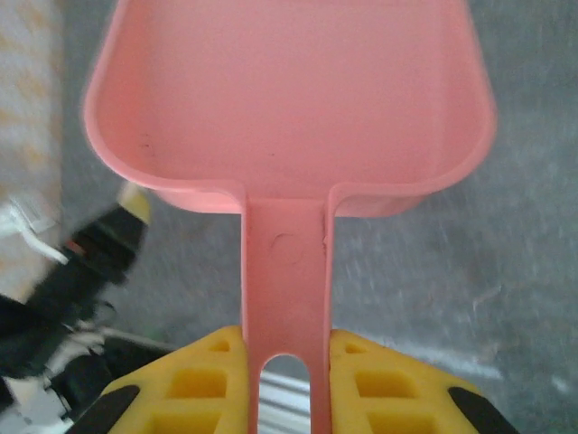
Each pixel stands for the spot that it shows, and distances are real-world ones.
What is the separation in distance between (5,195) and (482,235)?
83.3 centimetres

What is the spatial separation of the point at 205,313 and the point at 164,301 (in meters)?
0.087

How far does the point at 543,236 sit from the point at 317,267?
372mm

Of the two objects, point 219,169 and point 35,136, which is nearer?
point 219,169

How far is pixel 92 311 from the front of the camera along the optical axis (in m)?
0.361

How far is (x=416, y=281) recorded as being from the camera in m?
0.419

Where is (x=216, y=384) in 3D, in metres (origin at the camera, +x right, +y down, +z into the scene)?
(-0.016, 0.035, 0.071)

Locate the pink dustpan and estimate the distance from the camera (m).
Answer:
(288, 99), 0.142 m

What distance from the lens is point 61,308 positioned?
340 mm

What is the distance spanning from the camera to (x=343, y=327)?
0.458m

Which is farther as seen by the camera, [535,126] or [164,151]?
[535,126]

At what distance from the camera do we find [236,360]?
0.074 m

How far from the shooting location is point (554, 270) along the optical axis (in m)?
0.360

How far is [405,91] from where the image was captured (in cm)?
14.1

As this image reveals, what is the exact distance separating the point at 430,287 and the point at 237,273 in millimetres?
271

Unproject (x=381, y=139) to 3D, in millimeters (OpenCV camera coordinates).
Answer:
(35, -29, 138)

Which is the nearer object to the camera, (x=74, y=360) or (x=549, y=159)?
(x=549, y=159)

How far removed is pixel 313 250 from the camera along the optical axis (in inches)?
3.69
